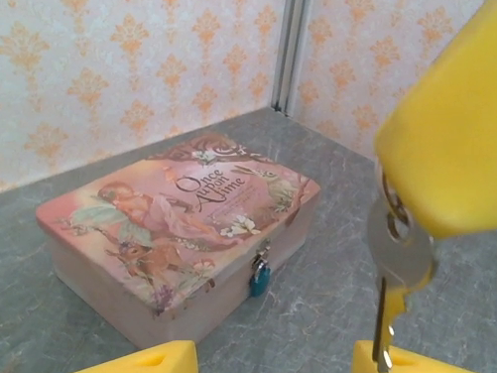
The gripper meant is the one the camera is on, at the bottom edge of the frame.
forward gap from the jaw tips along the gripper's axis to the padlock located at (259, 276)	26 cm
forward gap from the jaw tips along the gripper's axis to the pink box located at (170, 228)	25 cm
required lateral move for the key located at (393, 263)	right
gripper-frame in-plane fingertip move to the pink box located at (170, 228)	left: 10 cm, then down: 10 cm
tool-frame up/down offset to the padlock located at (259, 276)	down: 15 cm
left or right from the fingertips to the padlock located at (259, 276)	left
